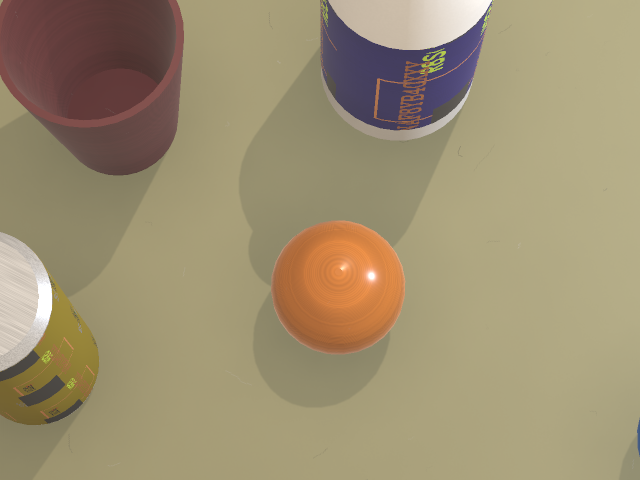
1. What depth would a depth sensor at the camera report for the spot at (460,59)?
It's 25.8 inches away.
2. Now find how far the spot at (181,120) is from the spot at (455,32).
approx 6.5 inches
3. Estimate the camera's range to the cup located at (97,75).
Maybe 29.0 inches.
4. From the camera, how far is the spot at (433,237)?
The spot at (433,237) sits about 28.4 inches away.
